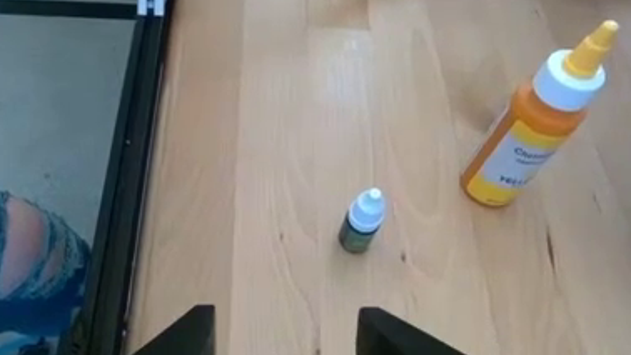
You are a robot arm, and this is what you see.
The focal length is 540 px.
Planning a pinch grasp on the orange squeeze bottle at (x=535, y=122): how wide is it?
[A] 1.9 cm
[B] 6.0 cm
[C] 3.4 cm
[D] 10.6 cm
C
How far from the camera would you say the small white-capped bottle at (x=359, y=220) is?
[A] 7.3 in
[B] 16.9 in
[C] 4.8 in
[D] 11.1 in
D
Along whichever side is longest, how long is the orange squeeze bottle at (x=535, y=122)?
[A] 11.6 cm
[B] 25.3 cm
A
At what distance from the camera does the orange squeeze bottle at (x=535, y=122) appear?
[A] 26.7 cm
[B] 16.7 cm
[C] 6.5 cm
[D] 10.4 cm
A
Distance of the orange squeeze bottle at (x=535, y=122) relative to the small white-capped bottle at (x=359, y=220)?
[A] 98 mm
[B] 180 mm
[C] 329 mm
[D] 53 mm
A
